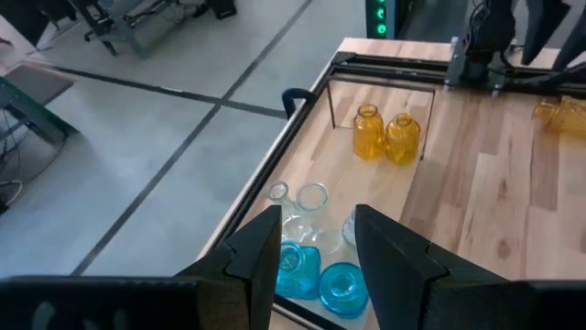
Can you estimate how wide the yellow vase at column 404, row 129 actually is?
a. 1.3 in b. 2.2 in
b

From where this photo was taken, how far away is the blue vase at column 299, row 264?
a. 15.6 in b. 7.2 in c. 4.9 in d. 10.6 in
a

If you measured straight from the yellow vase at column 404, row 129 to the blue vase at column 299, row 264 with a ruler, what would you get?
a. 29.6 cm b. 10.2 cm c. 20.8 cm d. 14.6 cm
a

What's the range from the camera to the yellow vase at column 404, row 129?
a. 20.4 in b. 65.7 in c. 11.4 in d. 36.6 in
a

